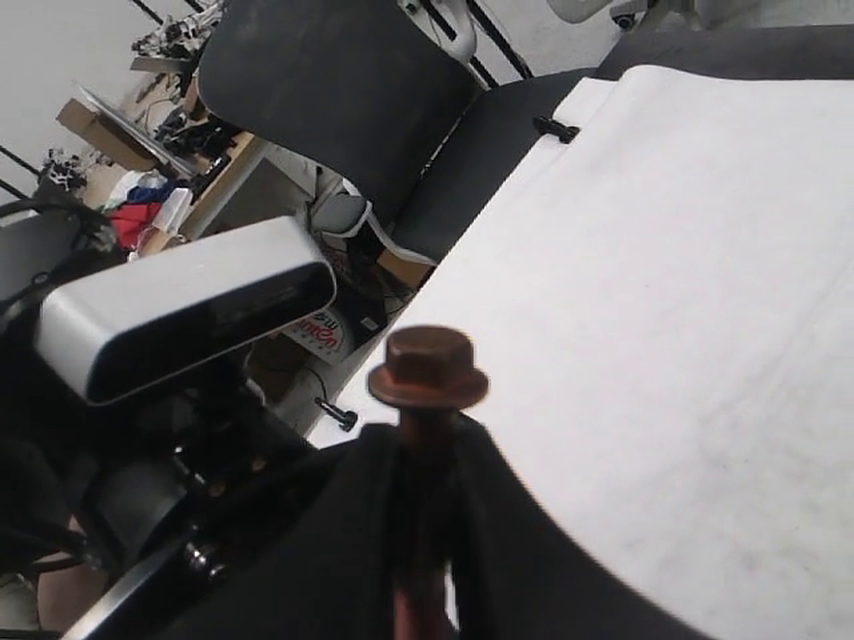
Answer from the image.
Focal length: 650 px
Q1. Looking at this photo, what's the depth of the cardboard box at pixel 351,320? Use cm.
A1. Maybe 211 cm.

